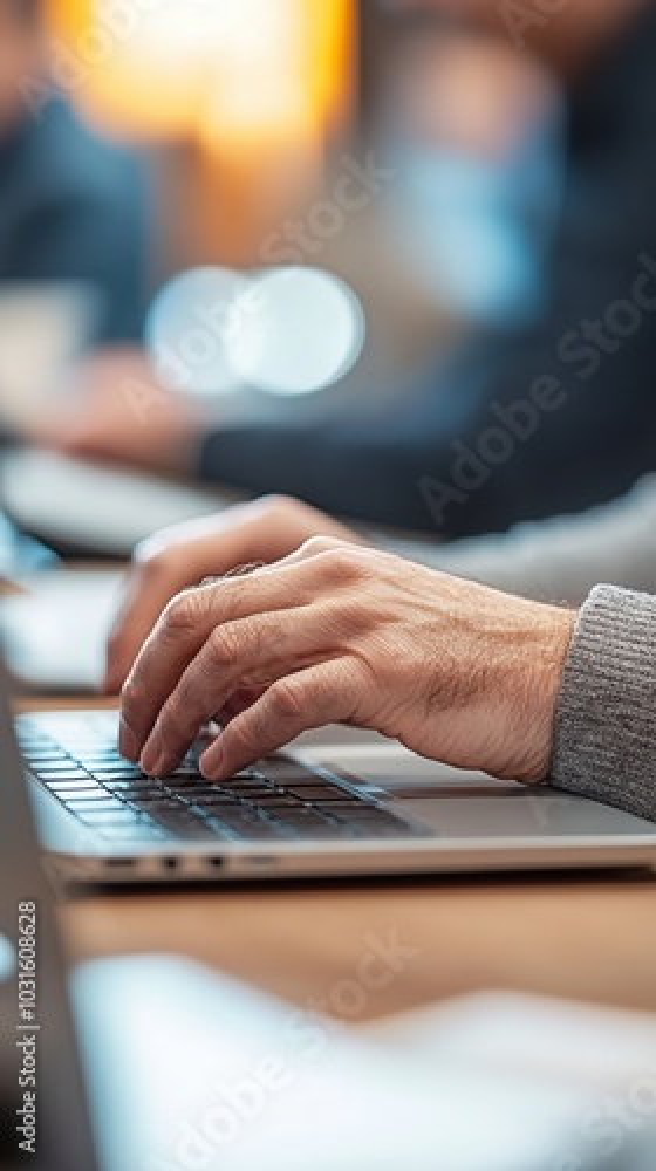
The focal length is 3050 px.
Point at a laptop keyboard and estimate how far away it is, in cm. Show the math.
Pixel: (190, 795)
Edge pixels: (26, 762), (415, 832)
Span in pixels = sqrt((415 - 26)^2 + (832 - 762)^2) = 395 px
Physical span: about 12.5 cm
Depth = focal length * physical span / span in pixels = 3050 * 12.5 / 395 = 96.5 cm
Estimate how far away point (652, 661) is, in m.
1.030
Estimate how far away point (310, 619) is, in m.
1.009
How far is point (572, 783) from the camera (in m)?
1.023
